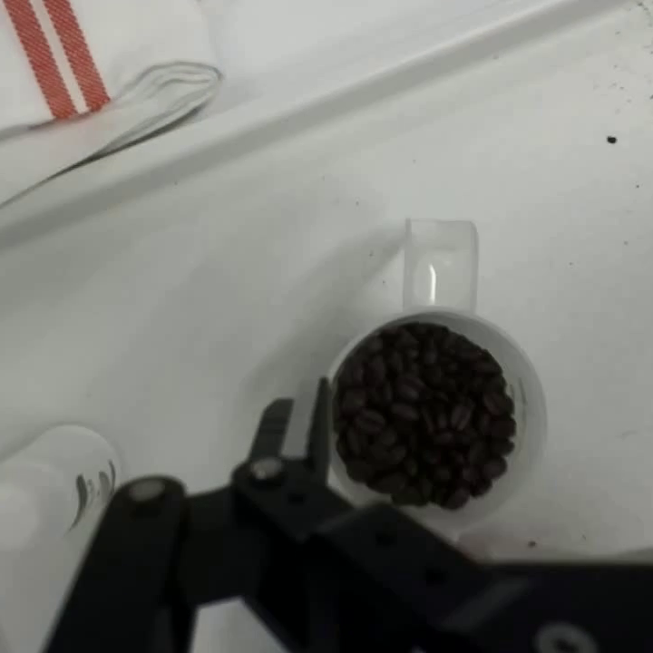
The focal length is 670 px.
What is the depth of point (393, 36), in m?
0.326
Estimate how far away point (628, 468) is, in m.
0.324
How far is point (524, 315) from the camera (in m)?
0.323
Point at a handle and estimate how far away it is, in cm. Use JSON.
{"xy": [440, 262], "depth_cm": 32.2}
